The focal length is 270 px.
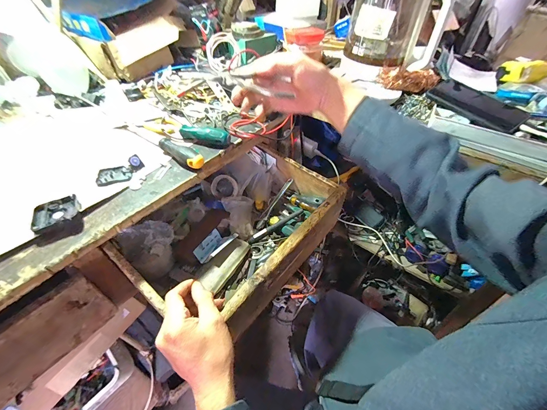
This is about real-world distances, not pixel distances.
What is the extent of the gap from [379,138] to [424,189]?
96mm

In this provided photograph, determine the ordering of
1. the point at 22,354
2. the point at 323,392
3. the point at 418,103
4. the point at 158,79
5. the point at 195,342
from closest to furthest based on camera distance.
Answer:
the point at 195,342 → the point at 22,354 → the point at 323,392 → the point at 418,103 → the point at 158,79

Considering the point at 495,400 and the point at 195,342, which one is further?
the point at 195,342

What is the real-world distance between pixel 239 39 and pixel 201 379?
722 mm

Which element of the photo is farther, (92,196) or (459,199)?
(92,196)

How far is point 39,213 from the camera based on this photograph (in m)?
0.370

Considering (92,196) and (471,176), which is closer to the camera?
(471,176)

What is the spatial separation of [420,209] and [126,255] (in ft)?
1.641

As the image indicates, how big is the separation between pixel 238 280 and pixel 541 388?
0.422 metres

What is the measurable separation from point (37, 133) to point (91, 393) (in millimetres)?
640

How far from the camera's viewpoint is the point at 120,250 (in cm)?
49.1

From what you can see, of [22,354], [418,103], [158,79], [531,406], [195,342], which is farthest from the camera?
[158,79]

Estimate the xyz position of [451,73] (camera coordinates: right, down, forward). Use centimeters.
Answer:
(37.4, -27.7, 56.3)

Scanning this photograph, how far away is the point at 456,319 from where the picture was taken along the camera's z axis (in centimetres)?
71.5

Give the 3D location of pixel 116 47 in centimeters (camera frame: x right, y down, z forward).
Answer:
(-34.7, -34.9, 59.5)

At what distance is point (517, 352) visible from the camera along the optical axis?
188 millimetres

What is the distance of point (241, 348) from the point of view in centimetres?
100.0

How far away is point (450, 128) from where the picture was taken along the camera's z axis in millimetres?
483

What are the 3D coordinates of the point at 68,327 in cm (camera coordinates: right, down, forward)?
(-32.1, 19.1, 42.0)

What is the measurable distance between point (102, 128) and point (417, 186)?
1.864ft

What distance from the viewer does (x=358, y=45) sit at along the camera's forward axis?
56.7 centimetres

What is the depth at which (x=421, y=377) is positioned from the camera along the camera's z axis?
0.796ft

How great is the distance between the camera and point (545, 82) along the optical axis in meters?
0.516
